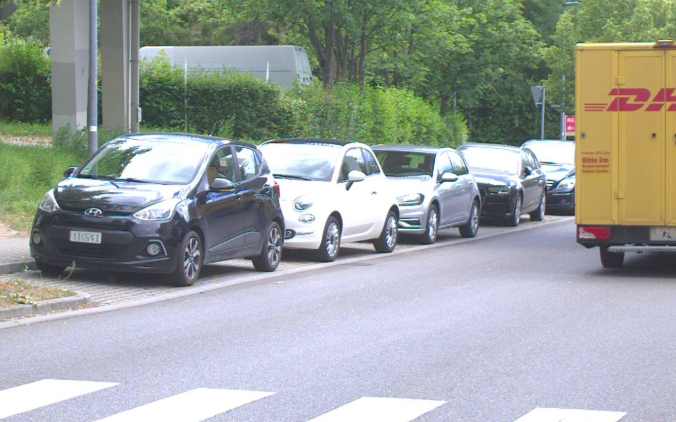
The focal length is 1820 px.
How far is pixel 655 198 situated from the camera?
2067 cm

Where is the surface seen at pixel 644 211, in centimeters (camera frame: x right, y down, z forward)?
(347, 0, 2069)

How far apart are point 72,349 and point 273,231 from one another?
7.16m

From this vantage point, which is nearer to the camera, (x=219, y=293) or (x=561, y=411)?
(x=561, y=411)

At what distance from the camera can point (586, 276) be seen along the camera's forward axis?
21031mm

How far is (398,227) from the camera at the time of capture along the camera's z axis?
79.3 feet

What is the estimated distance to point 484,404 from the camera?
10.2 meters

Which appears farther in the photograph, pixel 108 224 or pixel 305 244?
pixel 305 244

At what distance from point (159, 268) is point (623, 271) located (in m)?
6.95

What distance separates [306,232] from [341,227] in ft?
1.64

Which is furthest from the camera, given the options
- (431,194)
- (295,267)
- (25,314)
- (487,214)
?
(487,214)

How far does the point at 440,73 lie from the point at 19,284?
40720mm

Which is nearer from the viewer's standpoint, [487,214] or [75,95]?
[487,214]

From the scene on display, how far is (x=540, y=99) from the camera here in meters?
74.6

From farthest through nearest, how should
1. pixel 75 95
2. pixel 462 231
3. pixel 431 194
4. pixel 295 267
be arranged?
1. pixel 75 95
2. pixel 462 231
3. pixel 431 194
4. pixel 295 267

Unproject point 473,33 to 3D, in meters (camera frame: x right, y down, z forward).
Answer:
(4.39, -5.72, 59.01)

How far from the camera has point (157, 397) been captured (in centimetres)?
1025

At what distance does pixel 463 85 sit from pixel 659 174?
4212 cm

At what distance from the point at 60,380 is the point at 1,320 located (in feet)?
10.1

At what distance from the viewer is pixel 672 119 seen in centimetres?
2056

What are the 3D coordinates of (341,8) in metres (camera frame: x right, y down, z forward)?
(0.08, -4.76, 42.84)

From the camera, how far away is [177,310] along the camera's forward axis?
1612 centimetres

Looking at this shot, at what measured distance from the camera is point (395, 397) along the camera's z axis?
10.4 metres
